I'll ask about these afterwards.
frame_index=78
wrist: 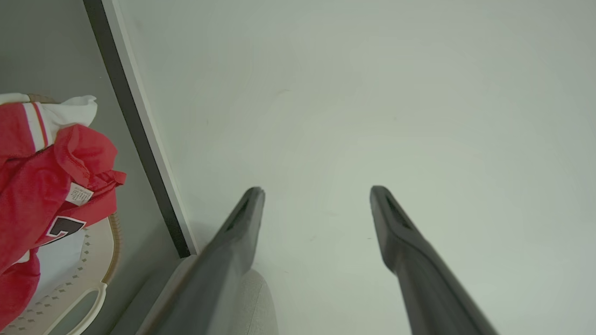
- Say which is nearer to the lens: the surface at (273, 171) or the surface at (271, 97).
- The surface at (271, 97).
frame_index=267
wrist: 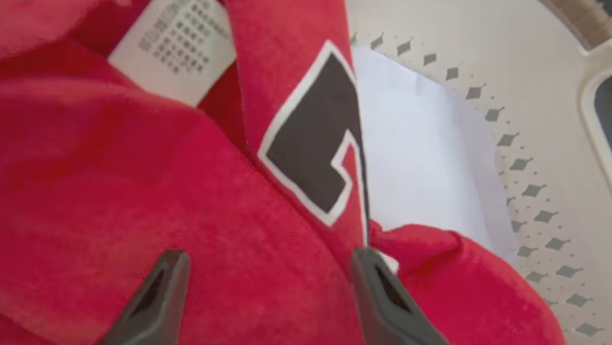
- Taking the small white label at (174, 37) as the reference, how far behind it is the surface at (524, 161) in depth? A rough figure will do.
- Approximately 8 cm.
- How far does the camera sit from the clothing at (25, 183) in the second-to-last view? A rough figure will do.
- Approximately 30 cm.
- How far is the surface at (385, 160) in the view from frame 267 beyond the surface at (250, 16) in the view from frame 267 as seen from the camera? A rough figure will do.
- Approximately 9 cm.
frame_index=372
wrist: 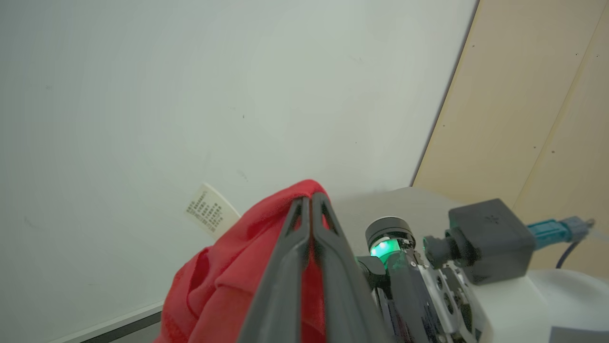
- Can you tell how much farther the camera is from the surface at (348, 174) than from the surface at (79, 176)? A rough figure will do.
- Approximately 64 cm.
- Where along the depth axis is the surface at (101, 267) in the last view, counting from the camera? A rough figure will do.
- Approximately 50 cm.
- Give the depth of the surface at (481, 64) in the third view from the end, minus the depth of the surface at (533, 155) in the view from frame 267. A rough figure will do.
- 29 cm.
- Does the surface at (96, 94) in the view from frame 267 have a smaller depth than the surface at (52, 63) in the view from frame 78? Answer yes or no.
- Yes.
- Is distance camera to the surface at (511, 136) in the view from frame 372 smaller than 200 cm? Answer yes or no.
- Yes.
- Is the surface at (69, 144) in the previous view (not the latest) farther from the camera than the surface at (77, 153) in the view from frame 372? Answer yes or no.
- No.
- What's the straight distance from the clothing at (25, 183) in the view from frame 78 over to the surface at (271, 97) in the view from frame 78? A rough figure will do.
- Approximately 41 cm.
